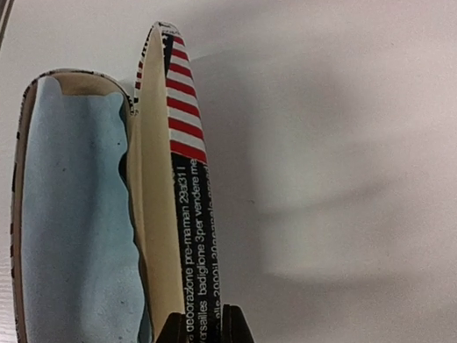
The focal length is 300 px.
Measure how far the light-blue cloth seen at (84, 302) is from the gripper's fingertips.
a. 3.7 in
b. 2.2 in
b.
